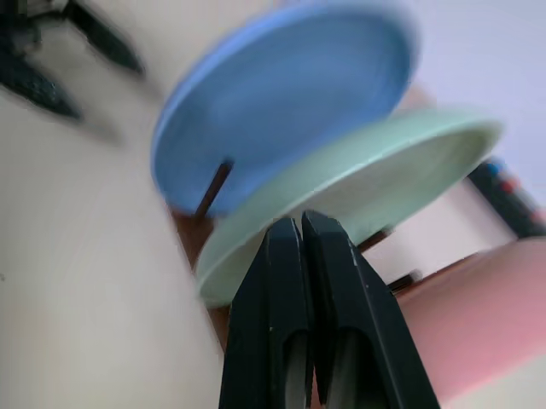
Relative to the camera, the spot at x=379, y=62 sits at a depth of 21 centimetres.
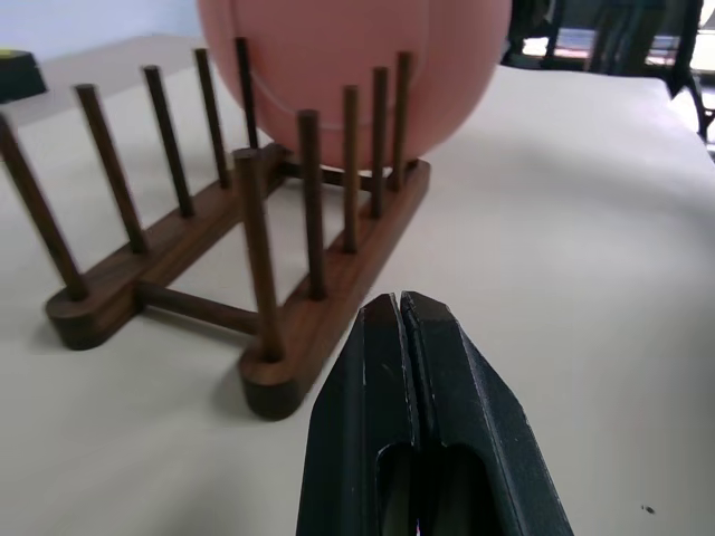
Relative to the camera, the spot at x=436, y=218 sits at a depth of 28 centimetres.
